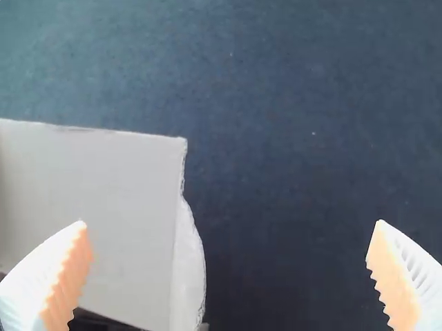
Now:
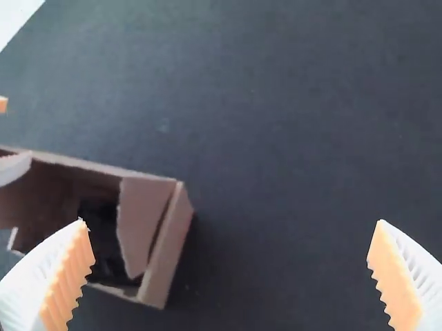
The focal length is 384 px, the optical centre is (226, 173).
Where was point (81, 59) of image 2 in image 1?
[52, 78]
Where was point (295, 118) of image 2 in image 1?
[363, 166]
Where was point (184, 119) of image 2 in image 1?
[201, 175]
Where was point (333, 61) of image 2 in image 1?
[403, 67]
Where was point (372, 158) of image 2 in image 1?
out of view
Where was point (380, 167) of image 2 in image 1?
out of view
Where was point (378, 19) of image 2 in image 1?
out of view
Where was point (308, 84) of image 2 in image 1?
[376, 106]
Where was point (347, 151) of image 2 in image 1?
[431, 213]
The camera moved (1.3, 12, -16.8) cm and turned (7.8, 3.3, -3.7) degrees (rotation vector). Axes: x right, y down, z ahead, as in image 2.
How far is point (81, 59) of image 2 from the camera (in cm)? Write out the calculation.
Same point in image 1: (52, 78)
Lens distortion: too large to triangulate
Estimated depth ≈ 59.2 cm
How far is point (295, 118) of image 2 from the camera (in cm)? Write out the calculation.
Same point in image 1: (363, 166)
Lens distortion: too large to triangulate
Estimated depth ≈ 50.4 cm
